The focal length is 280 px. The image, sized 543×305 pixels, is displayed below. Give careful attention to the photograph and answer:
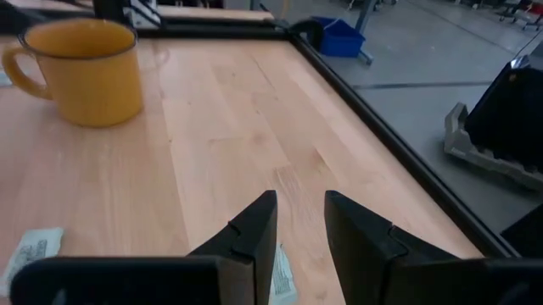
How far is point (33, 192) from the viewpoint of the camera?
0.261 metres

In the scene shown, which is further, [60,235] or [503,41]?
[503,41]

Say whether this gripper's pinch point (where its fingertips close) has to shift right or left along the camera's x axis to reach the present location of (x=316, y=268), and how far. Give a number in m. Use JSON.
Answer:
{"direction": "right", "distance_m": 0.030}

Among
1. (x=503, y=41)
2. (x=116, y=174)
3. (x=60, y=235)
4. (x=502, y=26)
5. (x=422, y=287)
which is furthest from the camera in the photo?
(x=502, y=26)

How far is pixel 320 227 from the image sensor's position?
290 millimetres

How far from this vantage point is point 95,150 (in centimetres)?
31.1

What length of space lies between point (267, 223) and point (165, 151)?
283mm

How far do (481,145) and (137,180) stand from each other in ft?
7.378

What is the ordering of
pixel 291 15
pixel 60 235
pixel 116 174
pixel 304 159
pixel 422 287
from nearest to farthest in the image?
pixel 422 287 < pixel 60 235 < pixel 116 174 < pixel 304 159 < pixel 291 15

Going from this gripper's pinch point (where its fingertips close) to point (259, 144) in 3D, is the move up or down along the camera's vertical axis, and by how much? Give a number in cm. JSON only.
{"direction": "up", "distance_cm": 3.3}

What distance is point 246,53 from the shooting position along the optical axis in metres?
0.557

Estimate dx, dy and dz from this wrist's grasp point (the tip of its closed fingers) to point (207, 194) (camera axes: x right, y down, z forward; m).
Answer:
(-0.081, 0.023, 0.186)

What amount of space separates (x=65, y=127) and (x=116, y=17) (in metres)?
0.271

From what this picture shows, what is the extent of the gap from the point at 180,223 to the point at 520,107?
7.069 feet

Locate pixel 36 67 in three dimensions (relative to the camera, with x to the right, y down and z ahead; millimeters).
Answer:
(-349, -130, 402)

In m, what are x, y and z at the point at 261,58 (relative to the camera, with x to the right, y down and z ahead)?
(-0.023, -0.196, 0.553)

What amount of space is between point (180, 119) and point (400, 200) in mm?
304

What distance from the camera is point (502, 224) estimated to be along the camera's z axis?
153.1cm

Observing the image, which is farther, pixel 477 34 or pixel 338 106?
pixel 477 34

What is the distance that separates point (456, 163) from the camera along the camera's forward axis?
1851 mm

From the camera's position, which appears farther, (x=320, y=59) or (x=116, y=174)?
(x=320, y=59)

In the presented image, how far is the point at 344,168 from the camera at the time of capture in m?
0.362

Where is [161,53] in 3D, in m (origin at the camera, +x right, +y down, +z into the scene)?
(-0.202, -0.185, 0.497)

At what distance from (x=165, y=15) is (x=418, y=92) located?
2510 millimetres

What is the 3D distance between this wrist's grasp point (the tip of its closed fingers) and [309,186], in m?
0.222

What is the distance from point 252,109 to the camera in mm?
418

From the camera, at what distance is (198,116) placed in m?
0.385
